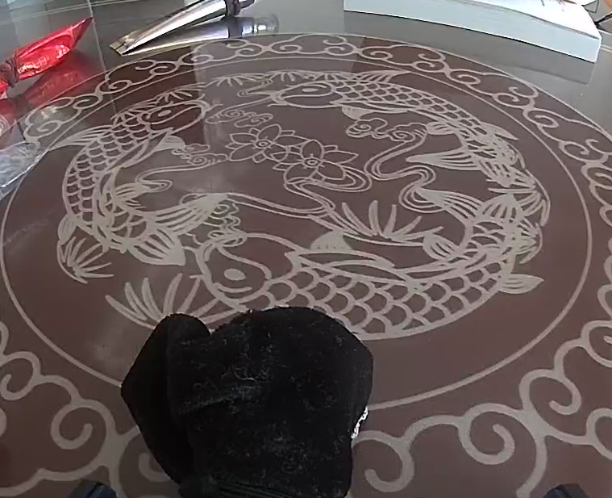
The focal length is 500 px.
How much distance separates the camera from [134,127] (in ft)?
0.80

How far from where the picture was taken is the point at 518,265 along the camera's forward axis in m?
0.16

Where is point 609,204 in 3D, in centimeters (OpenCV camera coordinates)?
(13.3, -2.5, 19.1)

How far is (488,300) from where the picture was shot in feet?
0.49

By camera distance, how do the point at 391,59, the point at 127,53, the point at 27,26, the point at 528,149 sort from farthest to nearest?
the point at 27,26, the point at 127,53, the point at 391,59, the point at 528,149

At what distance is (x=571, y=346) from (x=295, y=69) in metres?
0.22

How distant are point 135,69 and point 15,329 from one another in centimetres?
21.8

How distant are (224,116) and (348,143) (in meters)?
0.07

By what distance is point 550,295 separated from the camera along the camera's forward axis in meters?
0.15

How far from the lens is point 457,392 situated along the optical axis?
0.13 metres

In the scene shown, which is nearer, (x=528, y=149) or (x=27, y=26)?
(x=528, y=149)

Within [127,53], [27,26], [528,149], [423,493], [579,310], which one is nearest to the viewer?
[423,493]

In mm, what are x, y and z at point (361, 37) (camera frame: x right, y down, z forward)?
(37, -151, 327)

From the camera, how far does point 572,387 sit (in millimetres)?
126

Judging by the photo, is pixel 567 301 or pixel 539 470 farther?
pixel 567 301

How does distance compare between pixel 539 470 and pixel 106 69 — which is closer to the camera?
pixel 539 470

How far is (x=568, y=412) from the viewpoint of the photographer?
0.12 m

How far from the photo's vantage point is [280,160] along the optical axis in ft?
0.69

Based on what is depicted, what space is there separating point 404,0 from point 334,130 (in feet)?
0.68

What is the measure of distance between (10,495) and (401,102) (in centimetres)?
24.1

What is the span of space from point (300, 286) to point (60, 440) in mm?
87

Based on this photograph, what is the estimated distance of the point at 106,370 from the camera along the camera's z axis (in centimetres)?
13.6

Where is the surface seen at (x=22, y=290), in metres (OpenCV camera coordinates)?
(-0.105, 0.011, 0.163)
